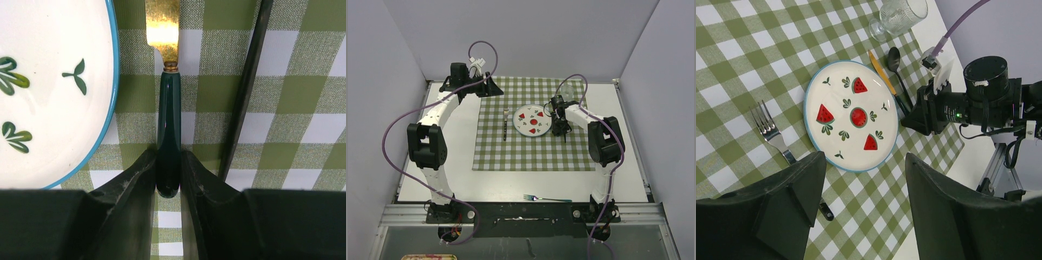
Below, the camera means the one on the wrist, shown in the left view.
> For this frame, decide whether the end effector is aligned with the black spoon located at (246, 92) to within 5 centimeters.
No.
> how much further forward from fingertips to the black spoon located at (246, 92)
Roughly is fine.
Close to 1 centimeter.
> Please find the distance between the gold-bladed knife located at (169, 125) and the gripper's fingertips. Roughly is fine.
4 centimeters away.
